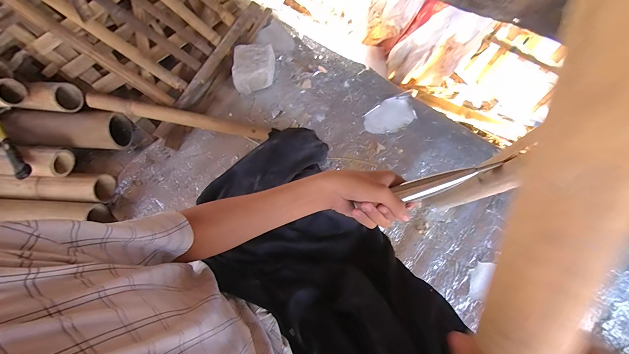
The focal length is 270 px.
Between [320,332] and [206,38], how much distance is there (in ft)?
2.788

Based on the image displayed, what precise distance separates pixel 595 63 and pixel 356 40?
1.538 meters

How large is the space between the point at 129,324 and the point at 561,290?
308 millimetres

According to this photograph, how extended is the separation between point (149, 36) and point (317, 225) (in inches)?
28.59

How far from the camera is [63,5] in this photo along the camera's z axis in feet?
2.409

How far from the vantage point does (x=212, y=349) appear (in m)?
0.250

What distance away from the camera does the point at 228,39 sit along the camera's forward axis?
83.8 cm

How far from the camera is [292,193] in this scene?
407 millimetres

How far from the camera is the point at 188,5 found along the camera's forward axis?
2.841 ft

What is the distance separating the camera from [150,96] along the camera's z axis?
0.768 meters

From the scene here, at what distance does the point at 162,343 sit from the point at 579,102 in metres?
0.321

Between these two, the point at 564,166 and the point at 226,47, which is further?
the point at 226,47

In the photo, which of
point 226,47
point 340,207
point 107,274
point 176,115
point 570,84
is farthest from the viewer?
point 226,47

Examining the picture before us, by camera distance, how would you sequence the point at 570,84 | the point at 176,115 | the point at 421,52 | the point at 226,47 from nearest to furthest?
the point at 570,84 → the point at 176,115 → the point at 226,47 → the point at 421,52

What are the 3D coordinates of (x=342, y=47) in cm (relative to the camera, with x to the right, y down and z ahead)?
(15.4, -71.1, 150.9)

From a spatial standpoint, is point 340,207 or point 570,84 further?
point 340,207

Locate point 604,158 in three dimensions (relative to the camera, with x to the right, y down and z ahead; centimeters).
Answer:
(17.6, -1.1, 16.6)

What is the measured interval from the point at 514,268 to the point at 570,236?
45mm

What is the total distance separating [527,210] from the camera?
20.0cm

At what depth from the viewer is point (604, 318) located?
0.640 meters

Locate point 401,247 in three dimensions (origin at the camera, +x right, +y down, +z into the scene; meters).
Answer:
(0.228, 0.185, 0.718)

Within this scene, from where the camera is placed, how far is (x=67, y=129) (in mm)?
708
